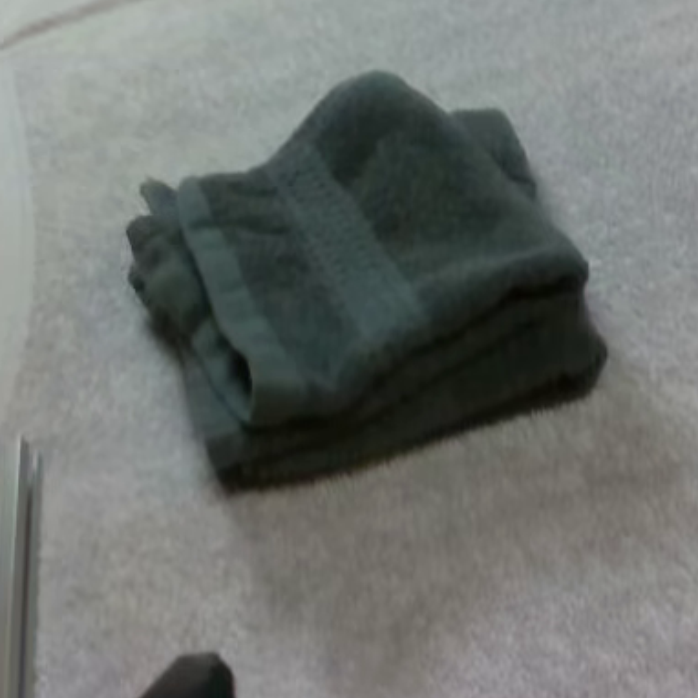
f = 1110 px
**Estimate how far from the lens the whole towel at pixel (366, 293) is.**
Approx. 0.387 meters.

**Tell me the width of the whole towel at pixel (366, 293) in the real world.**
Approx. 0.141 meters.

